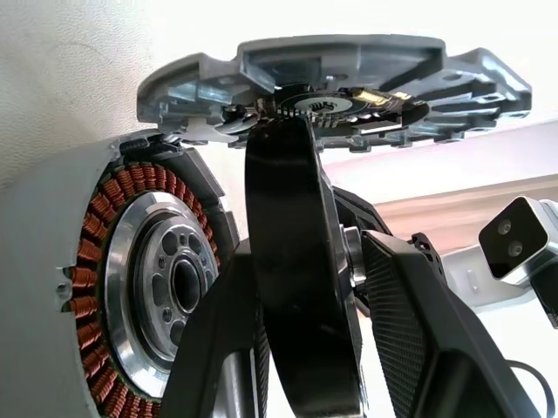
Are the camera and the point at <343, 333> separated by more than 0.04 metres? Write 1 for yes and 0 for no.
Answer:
1
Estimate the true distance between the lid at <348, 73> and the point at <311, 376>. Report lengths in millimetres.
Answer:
Just about 59 millimetres.
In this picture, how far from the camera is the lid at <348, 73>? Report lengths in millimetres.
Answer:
I'd say 60 millimetres.
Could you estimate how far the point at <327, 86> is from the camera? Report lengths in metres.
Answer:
Approximately 0.065 metres.
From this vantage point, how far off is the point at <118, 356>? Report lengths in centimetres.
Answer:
Estimated at 8.0 centimetres.
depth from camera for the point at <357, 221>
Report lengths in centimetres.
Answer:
It's about 17.6 centimetres away.
